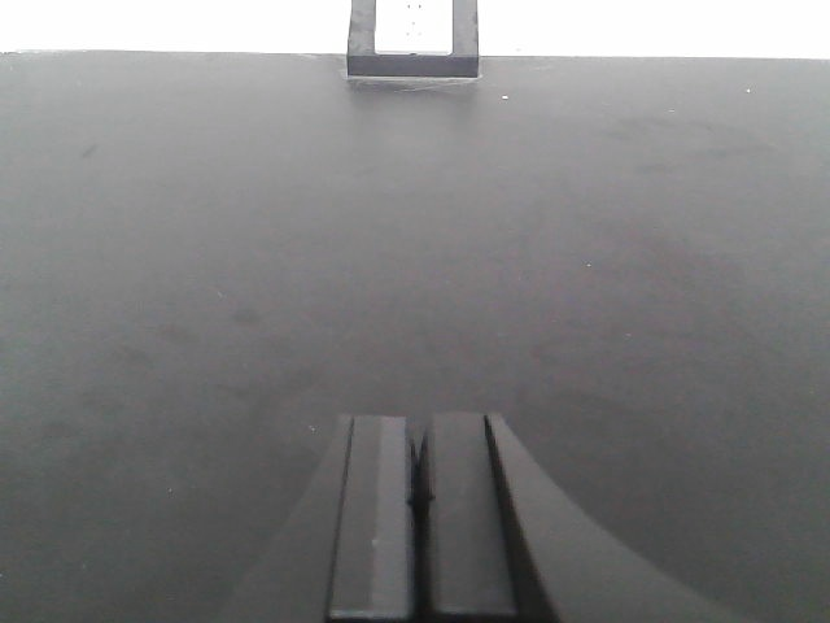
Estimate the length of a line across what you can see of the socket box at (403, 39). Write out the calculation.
Actual size ≈ 14.4 cm
Endpoints: (349, 39), (477, 39)
Size in pixels = 477 - 349 = 128 px
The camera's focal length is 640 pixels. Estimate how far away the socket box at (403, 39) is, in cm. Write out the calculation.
Depth = focal length · actual size / size in pixels = 640 · 14.4 / 128 = 72.0 cm
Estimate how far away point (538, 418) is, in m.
0.303
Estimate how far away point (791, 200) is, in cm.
48.6
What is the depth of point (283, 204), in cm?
47.8
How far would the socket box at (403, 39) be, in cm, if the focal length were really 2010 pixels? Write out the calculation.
Depth = focal length · actual size / size in pixels = 2010 · 14.4 / 128 = 226.1 cm
